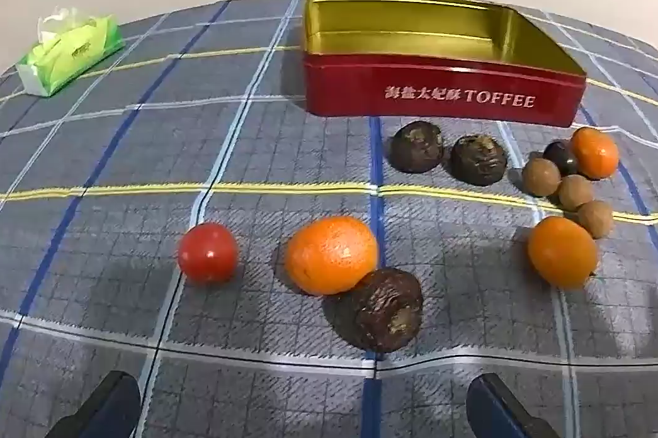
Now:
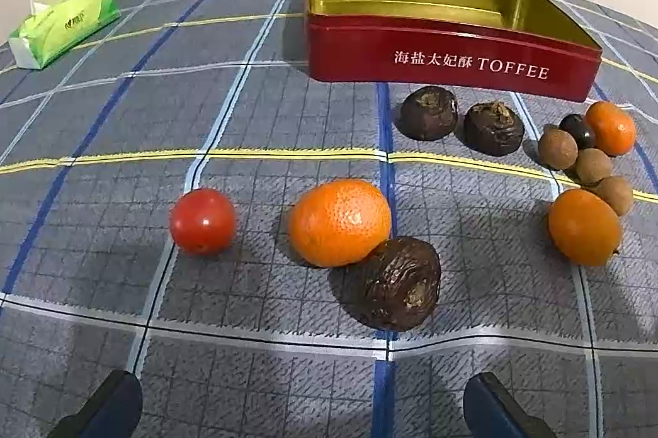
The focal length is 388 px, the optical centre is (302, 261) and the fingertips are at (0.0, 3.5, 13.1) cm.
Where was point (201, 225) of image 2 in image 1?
[206, 257]
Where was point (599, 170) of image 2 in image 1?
[579, 195]
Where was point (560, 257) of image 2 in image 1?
[539, 281]
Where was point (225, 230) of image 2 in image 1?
[228, 262]
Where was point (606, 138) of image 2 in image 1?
[588, 163]
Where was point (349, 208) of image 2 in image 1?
[338, 243]
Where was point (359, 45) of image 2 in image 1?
[352, 82]
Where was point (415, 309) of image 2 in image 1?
[399, 332]
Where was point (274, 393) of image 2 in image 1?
[272, 408]
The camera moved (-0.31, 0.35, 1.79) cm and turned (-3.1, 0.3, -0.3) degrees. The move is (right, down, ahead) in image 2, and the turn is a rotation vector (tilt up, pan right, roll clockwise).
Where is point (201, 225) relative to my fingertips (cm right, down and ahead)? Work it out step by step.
Same point in image 1: (206, 257)
Lens distortion: too large to triangulate
Depth by eye: about 16.0 cm
Right of the camera = (x - centre x) * depth / focal length = (201 - 302) * 16.0 / 388 = -4.2 cm
Down from the camera = (y - centre y) * depth / focal length = (225 - 261) * 16.0 / 388 = -1.5 cm
From the fingertips = (right, down, depth) - fingertips = (-4.2, -1.5, 16.0) - (0.0, 3.5, 13.1) = (-4.2, -5.0, 2.9) cm
Between the fingers? no
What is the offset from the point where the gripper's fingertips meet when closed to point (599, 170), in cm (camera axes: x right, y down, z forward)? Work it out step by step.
Same point in image 1: (579, 195)
Lens distortion: too large to triangulate
Depth by eye: about 17.3 cm
Right of the camera: about 17.4 cm
Down from the camera: about -5.3 cm
From the fingertips = (right, down, depth) - fingertips = (17.4, -5.3, 17.3) - (0.0, 3.5, 13.1) = (17.4, -8.8, 4.2) cm
Between the fingers? no
